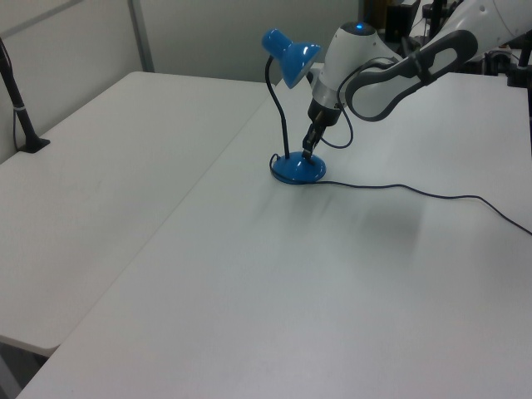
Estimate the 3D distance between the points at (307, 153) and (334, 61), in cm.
26.8
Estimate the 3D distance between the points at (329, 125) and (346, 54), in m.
0.183
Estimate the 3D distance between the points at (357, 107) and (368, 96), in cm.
3.4
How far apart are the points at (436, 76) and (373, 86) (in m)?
0.114
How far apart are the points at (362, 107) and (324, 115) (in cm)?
16.8
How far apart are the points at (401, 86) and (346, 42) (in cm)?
15.6
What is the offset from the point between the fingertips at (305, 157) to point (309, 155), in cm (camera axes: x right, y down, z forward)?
0.9, -0.5, -1.7
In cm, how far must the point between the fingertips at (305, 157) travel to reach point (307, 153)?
2.8
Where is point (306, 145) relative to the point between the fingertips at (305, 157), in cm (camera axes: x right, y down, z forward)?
-0.4, -2.1, -8.2
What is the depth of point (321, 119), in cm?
115.0
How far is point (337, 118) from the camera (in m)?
1.158
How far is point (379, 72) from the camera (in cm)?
96.6
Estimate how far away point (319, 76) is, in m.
1.104
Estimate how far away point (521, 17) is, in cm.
84.9
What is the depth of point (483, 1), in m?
0.872
